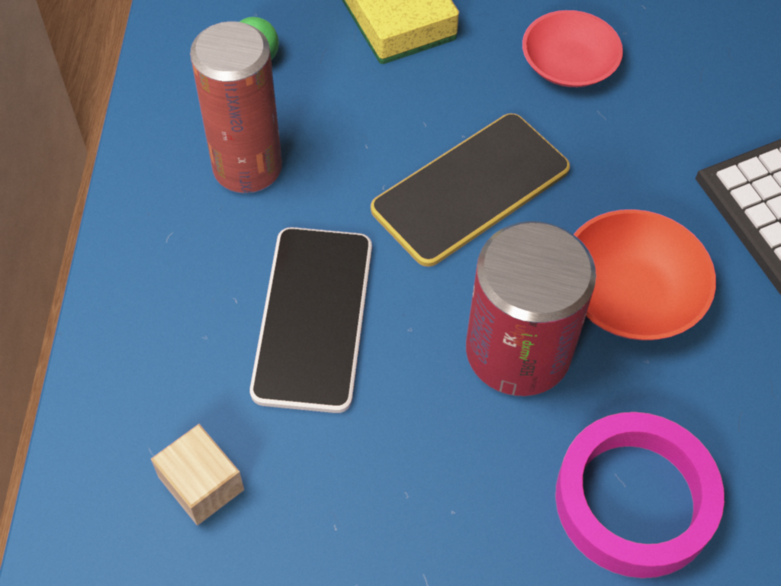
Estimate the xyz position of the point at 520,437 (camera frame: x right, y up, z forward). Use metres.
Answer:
(0.087, -0.097, 0.780)

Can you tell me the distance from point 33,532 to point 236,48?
341 millimetres

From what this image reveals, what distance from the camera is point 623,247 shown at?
850 mm

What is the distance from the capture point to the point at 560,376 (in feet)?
2.582

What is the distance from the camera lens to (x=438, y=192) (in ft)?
2.863

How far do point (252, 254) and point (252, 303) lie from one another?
42 mm

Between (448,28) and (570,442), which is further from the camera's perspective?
(448,28)

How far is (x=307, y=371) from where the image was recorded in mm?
794

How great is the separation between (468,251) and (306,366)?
153 millimetres

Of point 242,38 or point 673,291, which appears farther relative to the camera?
point 673,291

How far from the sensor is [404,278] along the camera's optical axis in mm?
843

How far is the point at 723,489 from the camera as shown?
0.737m

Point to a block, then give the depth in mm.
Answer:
(197, 474), 727 mm

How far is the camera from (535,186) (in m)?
0.877

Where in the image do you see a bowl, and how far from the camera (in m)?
[572, 48], 0.955 m

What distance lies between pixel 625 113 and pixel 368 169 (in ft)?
0.695

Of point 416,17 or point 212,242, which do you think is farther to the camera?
point 416,17

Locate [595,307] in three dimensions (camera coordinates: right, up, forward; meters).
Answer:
(0.145, -0.010, 0.826)

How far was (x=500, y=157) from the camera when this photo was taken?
891mm
